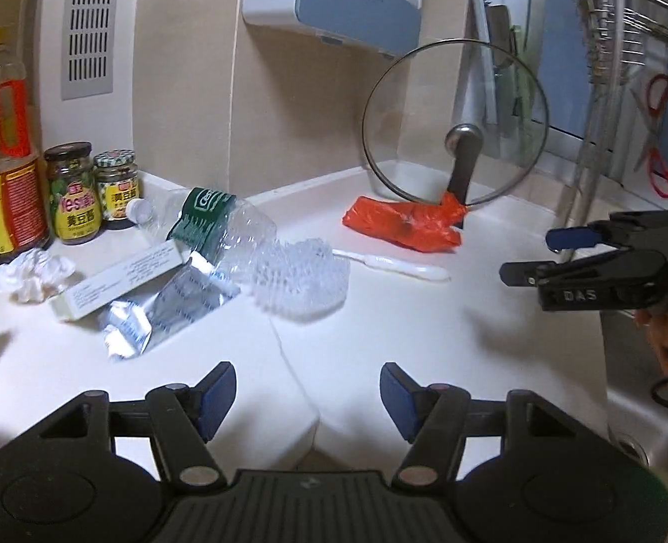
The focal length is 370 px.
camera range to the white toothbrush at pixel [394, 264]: 0.434 m
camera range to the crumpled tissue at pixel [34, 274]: 0.272 m
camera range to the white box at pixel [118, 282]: 0.273 m
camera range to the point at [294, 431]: 0.230 m
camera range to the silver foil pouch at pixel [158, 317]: 0.282 m
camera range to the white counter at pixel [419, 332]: 0.344 m
